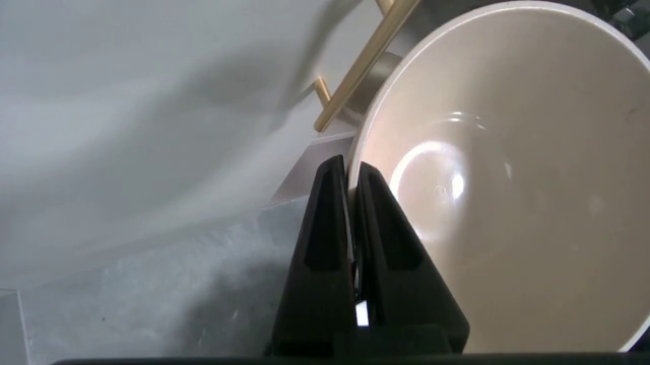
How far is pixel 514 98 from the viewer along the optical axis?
0.528ft

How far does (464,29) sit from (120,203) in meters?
0.317

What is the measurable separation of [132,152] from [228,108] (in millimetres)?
75

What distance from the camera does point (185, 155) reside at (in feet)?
0.900

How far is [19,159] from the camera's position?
7.43 inches

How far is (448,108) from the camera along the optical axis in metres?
0.168

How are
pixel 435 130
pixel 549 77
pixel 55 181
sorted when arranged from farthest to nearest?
1. pixel 55 181
2. pixel 435 130
3. pixel 549 77

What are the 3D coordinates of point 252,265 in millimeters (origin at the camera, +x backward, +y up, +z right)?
(-769, -183, -166)

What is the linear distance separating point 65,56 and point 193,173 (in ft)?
0.615

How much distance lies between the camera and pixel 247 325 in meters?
0.726

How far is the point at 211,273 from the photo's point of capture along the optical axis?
730 millimetres

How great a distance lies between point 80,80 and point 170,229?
0.371 metres

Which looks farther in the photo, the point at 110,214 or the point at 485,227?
the point at 110,214

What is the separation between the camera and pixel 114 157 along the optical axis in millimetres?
230

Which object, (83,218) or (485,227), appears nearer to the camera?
(485,227)

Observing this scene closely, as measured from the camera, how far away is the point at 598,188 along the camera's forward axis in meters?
0.153

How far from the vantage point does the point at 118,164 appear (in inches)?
9.50

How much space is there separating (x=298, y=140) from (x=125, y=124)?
0.185m

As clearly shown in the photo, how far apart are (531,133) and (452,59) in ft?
0.204

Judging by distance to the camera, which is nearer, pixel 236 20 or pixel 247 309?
pixel 236 20

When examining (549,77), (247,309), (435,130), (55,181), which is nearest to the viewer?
(549,77)

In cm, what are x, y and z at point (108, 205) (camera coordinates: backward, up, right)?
(-30.3, -1.8, -19.8)

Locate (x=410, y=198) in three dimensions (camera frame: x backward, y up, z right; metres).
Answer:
(-0.175, -0.006, 0.046)
